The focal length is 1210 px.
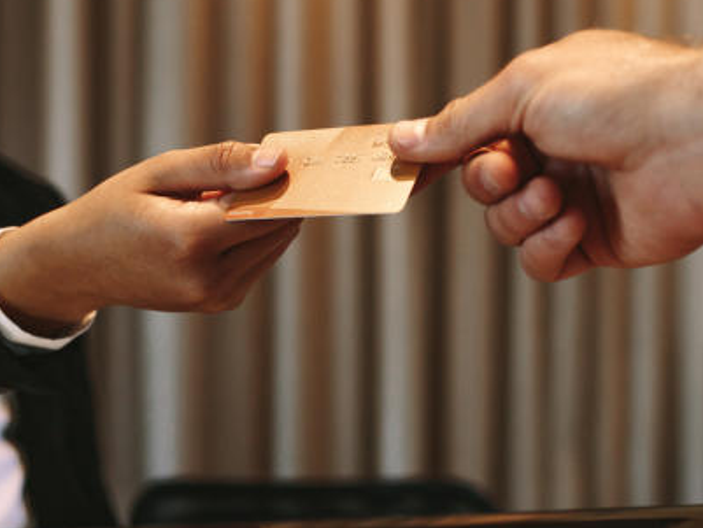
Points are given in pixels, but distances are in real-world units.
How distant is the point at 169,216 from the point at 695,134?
0.27m

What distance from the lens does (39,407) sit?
4.33 ft

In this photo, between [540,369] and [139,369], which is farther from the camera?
[540,369]

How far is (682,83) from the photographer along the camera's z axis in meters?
0.62

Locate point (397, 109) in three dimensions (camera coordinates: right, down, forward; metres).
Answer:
(0.08, -0.29, 2.35)

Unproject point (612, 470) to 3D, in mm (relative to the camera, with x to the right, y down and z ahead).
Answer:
(546, 437, 2605)

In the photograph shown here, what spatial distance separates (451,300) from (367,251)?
21 centimetres

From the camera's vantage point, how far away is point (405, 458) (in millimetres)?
2318

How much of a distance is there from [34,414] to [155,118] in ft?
2.71

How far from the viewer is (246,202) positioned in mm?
648

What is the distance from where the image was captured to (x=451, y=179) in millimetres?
2455

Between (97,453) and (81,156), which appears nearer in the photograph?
(97,453)

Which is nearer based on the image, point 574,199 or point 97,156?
point 574,199

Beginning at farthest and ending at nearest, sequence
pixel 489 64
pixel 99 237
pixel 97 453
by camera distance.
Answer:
1. pixel 489 64
2. pixel 97 453
3. pixel 99 237

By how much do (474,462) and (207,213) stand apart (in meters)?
1.87

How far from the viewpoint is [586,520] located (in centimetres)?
41

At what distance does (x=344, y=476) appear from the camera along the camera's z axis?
2247 mm

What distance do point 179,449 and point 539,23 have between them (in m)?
1.21

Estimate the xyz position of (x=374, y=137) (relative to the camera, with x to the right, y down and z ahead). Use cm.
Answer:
(1, -7, 69)

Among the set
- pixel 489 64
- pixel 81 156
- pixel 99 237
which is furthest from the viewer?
pixel 489 64

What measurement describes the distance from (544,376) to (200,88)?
0.99 meters

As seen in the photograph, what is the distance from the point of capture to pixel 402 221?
93.2 inches

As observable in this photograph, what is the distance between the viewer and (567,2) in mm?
2608
